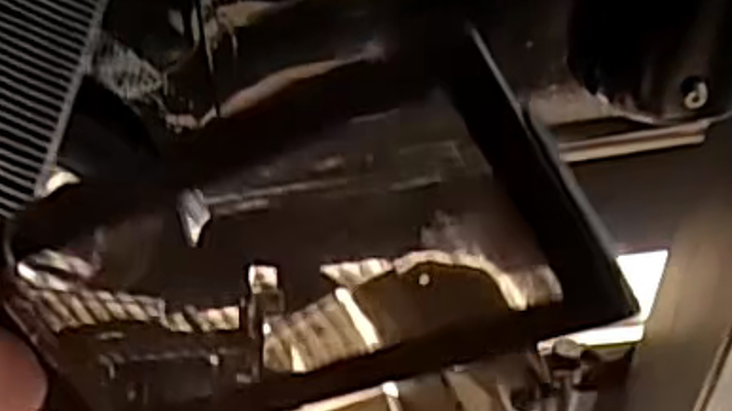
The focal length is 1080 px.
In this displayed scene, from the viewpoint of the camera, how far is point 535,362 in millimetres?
1652

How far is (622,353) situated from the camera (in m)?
1.617

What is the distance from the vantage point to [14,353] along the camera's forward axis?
373mm

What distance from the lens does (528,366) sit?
1651 mm

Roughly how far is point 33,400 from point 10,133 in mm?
110

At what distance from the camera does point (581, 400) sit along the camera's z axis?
5.315 feet

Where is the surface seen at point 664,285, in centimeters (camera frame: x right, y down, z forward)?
(40.7, 10.9, 150.2)

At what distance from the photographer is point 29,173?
0.421 meters

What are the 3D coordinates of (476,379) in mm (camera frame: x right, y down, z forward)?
(173, 273, 1697)

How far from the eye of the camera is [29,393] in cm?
37.6

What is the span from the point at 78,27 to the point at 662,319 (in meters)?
1.206

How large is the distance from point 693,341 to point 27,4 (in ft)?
3.984

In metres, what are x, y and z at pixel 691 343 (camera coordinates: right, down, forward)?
(0.438, 0.187, 1.483)

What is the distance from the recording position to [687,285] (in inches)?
56.91

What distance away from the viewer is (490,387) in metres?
1.683
